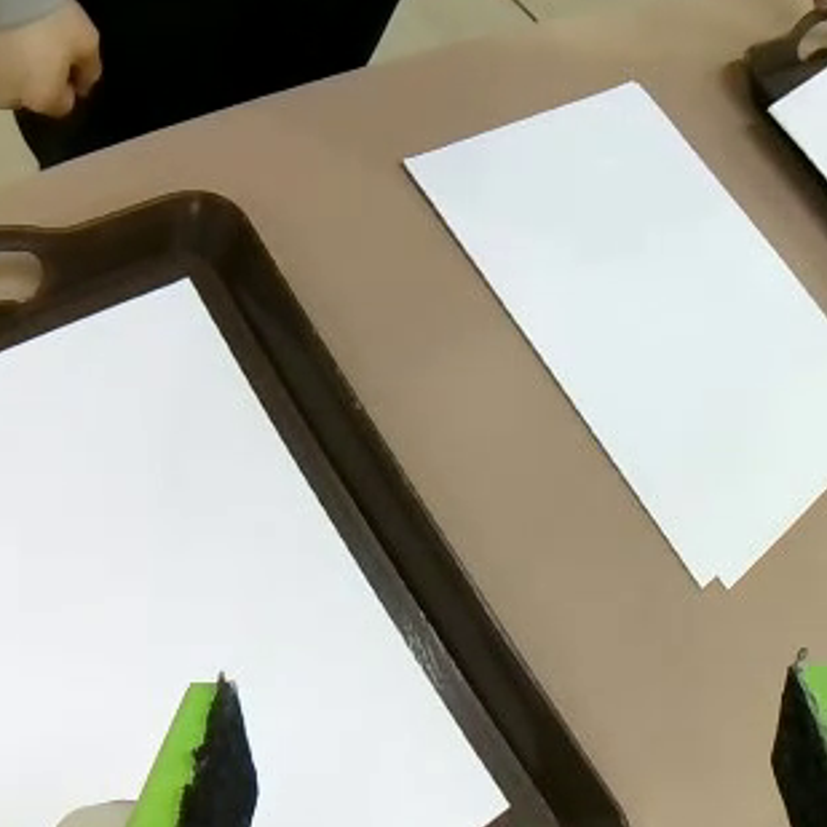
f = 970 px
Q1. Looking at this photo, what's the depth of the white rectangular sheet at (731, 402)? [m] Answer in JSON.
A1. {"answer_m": 0.572}

